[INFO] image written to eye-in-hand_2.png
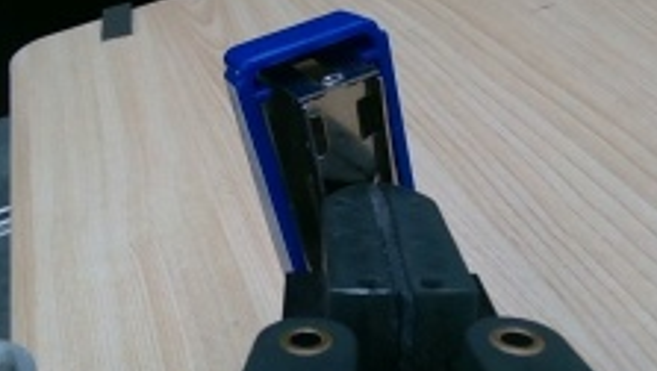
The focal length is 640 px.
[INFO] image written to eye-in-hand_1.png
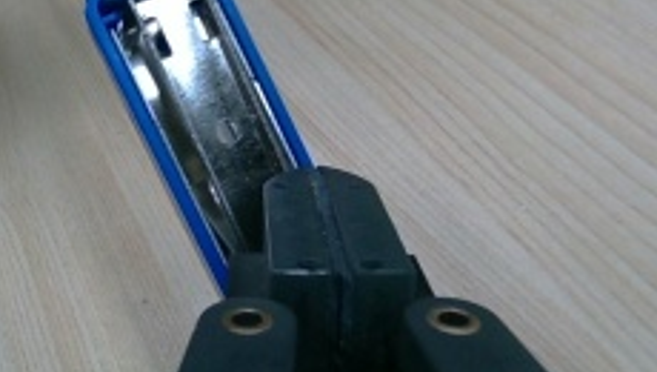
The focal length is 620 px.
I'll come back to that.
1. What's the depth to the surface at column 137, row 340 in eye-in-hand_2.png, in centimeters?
22.7
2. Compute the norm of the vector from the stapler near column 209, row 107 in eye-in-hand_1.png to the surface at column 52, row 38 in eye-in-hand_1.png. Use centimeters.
19.1
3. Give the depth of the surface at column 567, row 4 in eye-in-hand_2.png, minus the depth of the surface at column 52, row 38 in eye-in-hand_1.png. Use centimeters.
10.2
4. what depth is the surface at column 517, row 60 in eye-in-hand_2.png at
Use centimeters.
32.4
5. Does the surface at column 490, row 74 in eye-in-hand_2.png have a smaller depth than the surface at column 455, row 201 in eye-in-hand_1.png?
Nope
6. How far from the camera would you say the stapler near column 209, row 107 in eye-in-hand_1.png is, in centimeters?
10.2
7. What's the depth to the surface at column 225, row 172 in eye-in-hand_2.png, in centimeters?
29.2
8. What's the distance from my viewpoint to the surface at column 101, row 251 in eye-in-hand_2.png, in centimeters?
26.5
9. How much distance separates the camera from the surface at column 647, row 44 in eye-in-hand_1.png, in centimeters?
24.4
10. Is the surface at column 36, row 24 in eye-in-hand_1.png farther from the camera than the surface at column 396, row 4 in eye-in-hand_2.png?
Nope
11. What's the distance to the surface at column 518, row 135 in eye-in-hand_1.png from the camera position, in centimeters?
21.6
